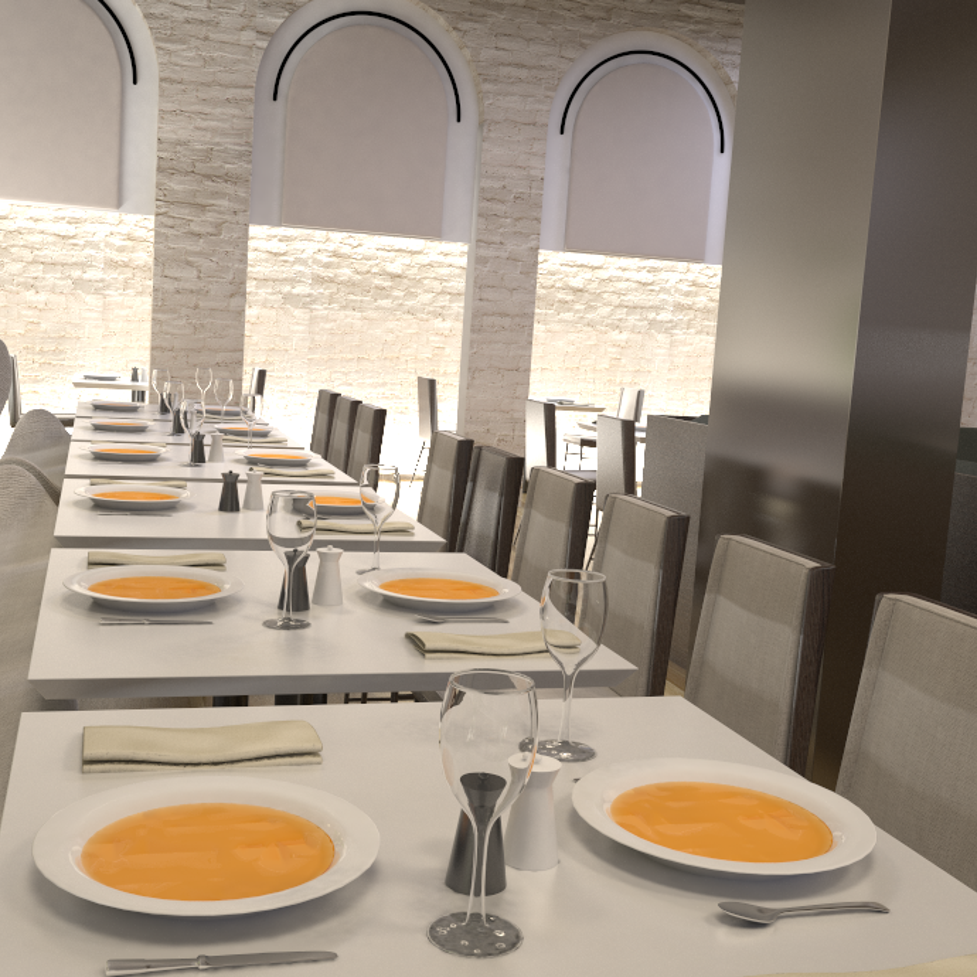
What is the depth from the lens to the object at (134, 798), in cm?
119.2
